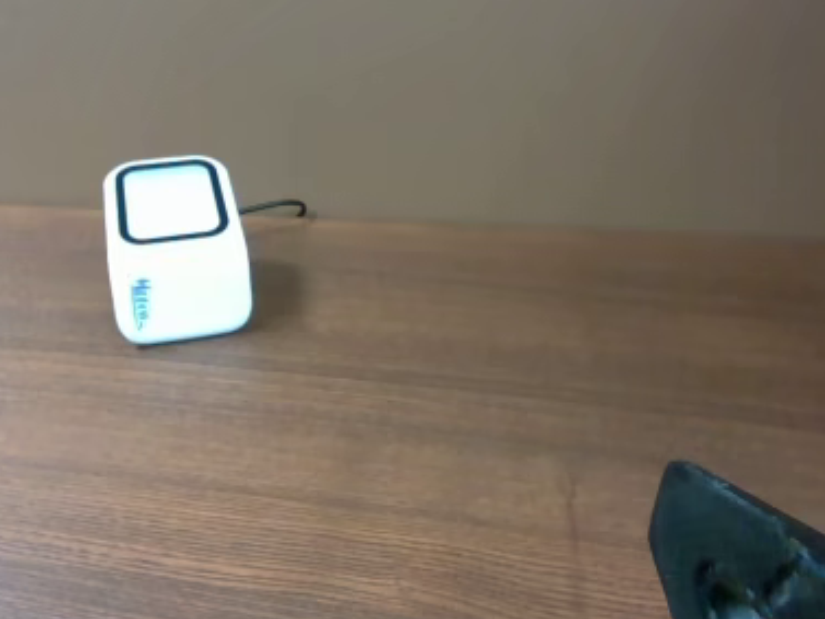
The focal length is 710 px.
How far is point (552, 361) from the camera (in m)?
0.450
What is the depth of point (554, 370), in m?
0.443
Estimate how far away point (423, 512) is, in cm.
34.0
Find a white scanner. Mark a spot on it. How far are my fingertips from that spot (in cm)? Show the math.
Where the fingertips would meet: pixel (308, 495), depth ≈ 9.5 cm
White scanner: pixel (178, 254), depth ≈ 46.3 cm
Forward = object depth - fingertip depth = 46.3 - 9.5 = 36.8 cm
Right of the fingertips ≈ -8.5 cm
Down from the fingertips ≈ -2.2 cm
Straight-line distance = sqrt(forward^2 + right^2 + down^2) = sqrt(36.8^2 + (-8.5)^2 + (-2.2)^2) = 37.8 cm
